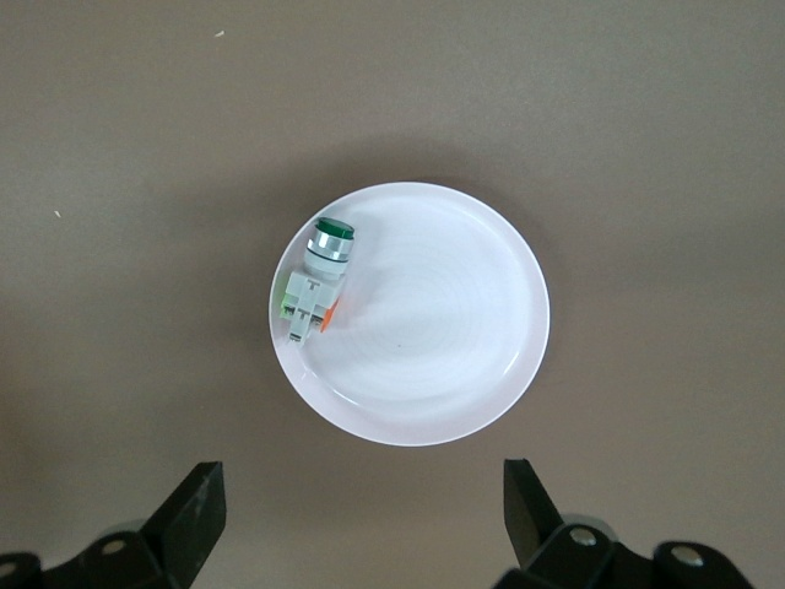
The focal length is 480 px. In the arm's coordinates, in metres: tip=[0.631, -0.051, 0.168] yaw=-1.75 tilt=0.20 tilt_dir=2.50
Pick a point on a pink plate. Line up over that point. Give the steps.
Pink plate: at (429, 356)
Going straight down, the gripper lands at: (398, 312)
Error right in the image ~ 0.022 m
Error up in the image ~ -0.033 m
Image right, in the arm's axes = (cos(yaw), sin(yaw)) = (cos(-1.75), sin(-1.75)) = (-0.178, -0.984)
Image up, in the arm's axes = (-sin(yaw), cos(yaw)) = (0.984, -0.178)
Move = error right * image right + error up * image up = 0.022 * (-0.178, -0.984) + (-0.033) * (0.984, -0.178) = (-0.036, -0.016) m
New position = tip + move = (0.631, -0.051) + (-0.036, -0.016) = (0.595, -0.067) m
Distance to move = sqrt((-0.036)**2 + (-0.016)**2) = 0.039 m
Lined up already (within 0.02 m)? 0.039 >= 0.02, so no
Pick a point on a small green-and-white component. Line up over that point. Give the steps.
Small green-and-white component: at (317, 276)
Going straight down, the gripper lands at: (398, 312)
Error right in the image ~ -0.047 m
Error up in the image ~ 0.032 m
Image right, in the arm's axes = (cos(yaw), sin(yaw)) = (cos(-1.75), sin(-1.75)) = (-0.178, -0.984)
Image up, in the arm's axes = (-sin(yaw), cos(yaw)) = (0.984, -0.178)
Move = error right * image right + error up * image up = -0.047 * (-0.178, -0.984) + 0.032 * (0.984, -0.178) = (0.040, 0.041) m
New position = tip + move = (0.631, -0.051) + (0.040, 0.041) = (0.671, -0.010) m
Distance to move = sqrt(0.040**2 + 0.041**2) = 0.057 m
Lined up already (within 0.02 m)? 0.057 >= 0.02, so no
